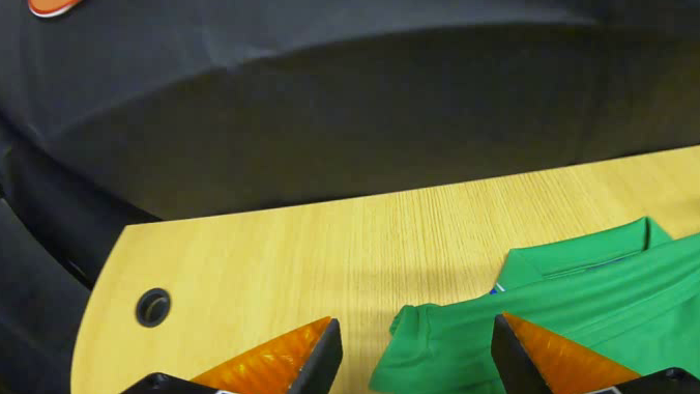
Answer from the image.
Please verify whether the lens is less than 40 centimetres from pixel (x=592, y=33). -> yes
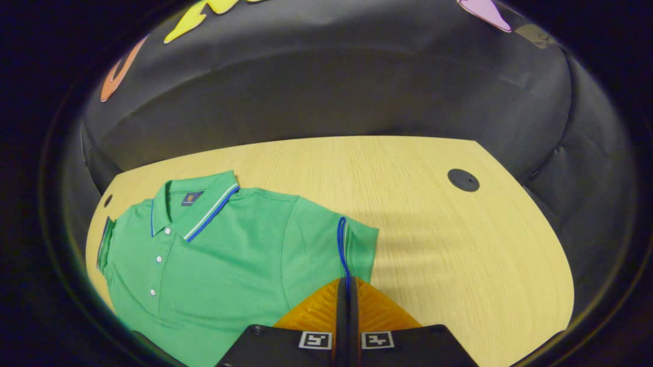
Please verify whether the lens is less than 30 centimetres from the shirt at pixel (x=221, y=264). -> yes
